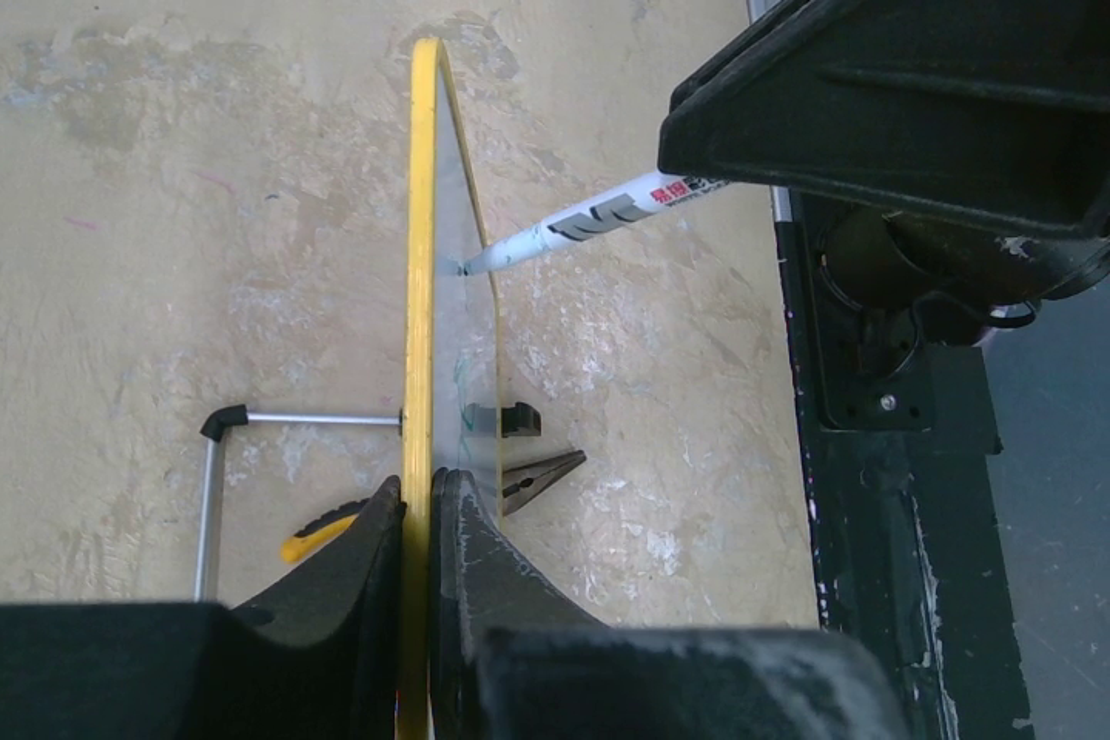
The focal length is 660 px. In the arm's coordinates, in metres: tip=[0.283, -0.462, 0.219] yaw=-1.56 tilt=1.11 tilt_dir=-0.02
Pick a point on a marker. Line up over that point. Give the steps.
Marker: pixel (654, 191)
Spot straight below the gripper: (418, 525)
Error right in the picture ≈ 0.053 m
Error up in the picture ≈ 0.069 m
Picture right, in the arm's axes = (cos(yaw), sin(yaw)) = (cos(-1.56), sin(-1.56)) = (0.011, -1.000)
Picture up, in the arm's axes = (-sin(yaw), cos(yaw)) = (1.000, 0.011)
Move = error right × picture right + error up × picture up = 0.053 × (0.011, -1.000) + 0.069 × (1.000, 0.011) = (0.070, -0.052) m
Goal = tip + move = (0.283, -0.462) + (0.070, -0.052) = (0.353, -0.514) m
Length of the move = √(0.070² + (-0.052)²) = 0.087 m
Already lined up (within 0.02 m)? 0.087 ≥ 0.02, so no
